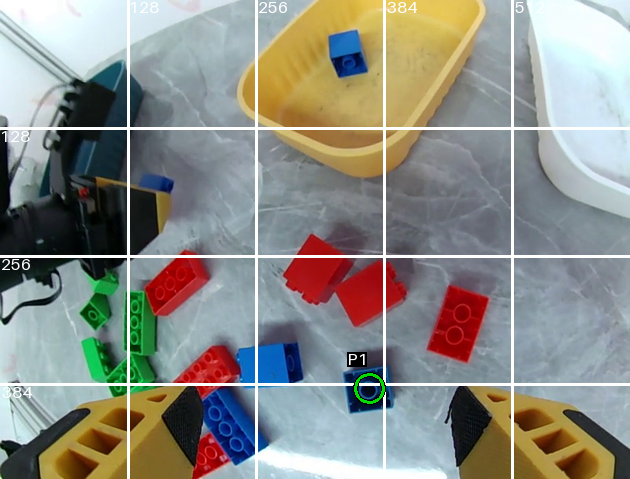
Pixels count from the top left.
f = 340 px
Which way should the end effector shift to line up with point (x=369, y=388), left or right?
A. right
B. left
A. right
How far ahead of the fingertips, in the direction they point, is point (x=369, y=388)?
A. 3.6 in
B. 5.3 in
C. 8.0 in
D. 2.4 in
A. 3.6 in
